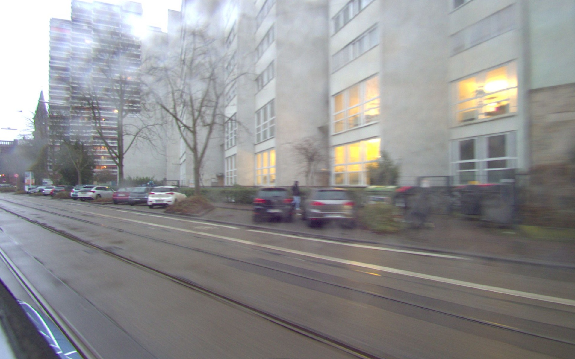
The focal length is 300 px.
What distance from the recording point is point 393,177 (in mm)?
15186

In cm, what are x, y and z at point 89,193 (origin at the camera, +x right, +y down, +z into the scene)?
(-1786, 131, 2760)

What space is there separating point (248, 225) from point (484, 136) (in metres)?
14.8

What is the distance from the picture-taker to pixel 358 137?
19.3 meters

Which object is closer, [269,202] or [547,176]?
[547,176]

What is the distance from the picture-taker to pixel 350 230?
33.9 ft

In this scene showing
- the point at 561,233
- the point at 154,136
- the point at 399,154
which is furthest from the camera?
the point at 154,136

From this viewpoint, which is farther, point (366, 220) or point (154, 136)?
point (154, 136)

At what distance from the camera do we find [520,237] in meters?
8.10

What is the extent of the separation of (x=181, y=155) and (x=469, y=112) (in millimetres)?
32281

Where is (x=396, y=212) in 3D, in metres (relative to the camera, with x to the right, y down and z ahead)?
(3.30, 0.97, 8.65)

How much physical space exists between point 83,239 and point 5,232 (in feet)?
12.1

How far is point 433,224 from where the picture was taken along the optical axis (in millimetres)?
9860

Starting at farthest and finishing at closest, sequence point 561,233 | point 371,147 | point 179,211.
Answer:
point 371,147 > point 179,211 > point 561,233

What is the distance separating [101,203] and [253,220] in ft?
59.3

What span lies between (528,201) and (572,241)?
152 centimetres

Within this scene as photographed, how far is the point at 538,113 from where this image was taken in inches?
495

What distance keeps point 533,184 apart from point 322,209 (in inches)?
249

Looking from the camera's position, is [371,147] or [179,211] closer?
[179,211]

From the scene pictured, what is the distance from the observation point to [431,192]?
9.69 meters

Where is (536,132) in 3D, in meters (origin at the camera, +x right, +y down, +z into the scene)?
(10.67, -1.89, 12.60)

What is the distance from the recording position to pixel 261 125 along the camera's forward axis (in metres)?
25.9

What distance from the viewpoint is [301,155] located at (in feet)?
75.9
